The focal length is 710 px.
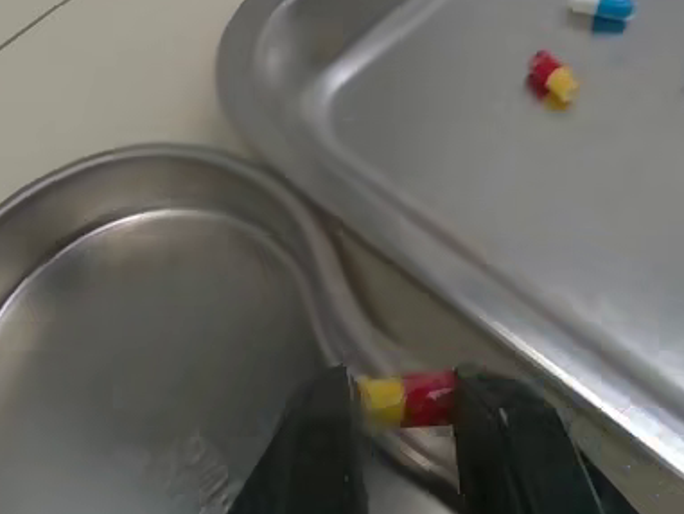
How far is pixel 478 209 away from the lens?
191 millimetres

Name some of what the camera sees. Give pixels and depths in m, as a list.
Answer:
- dish floor [200, 468]: 0.153 m
- red-yellow capsule [408, 398]: 0.097 m

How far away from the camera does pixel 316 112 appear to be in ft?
0.677

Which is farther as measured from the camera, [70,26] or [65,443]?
[70,26]

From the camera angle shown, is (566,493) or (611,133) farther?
(611,133)

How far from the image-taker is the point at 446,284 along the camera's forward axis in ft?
0.513

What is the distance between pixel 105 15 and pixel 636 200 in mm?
176

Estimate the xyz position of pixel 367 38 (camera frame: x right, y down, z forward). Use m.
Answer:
(0.008, -0.067, 0.227)

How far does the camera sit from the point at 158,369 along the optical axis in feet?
0.546

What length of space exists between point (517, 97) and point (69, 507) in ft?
0.537

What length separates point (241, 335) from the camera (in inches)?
6.64

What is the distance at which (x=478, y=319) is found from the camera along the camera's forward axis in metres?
0.153

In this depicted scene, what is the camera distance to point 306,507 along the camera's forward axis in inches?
2.59

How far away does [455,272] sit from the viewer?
0.158 metres

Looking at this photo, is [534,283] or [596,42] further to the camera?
[596,42]

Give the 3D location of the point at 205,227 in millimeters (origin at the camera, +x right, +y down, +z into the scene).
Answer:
(-35, -7, 183)

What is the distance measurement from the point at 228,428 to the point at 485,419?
0.091 meters

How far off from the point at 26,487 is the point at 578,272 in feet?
0.463
